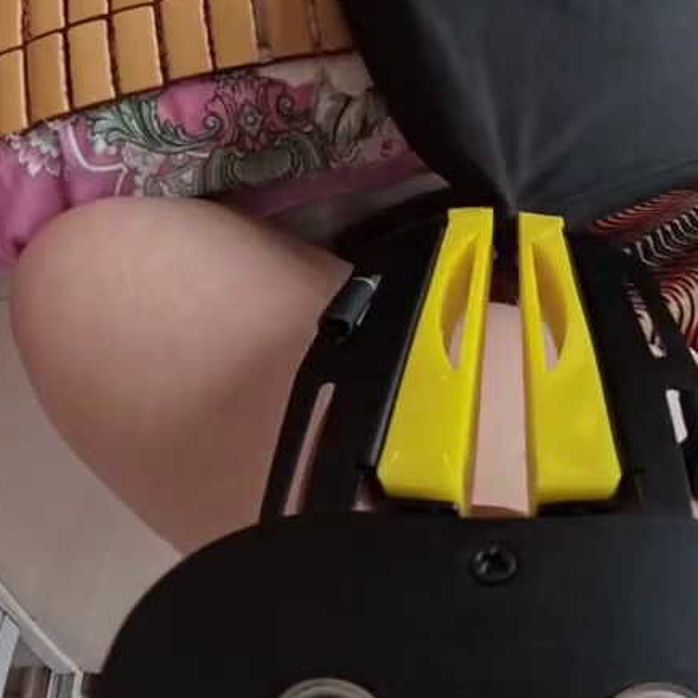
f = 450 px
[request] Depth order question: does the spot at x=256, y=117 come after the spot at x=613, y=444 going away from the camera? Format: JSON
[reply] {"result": true}
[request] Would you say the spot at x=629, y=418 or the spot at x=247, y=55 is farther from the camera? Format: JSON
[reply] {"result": "spot at x=247, y=55"}
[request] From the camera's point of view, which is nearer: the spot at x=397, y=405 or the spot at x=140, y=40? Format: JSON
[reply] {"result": "spot at x=397, y=405"}
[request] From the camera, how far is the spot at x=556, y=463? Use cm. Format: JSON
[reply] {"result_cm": 6.6}
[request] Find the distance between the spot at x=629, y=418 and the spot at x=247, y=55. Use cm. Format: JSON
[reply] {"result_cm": 21.1}
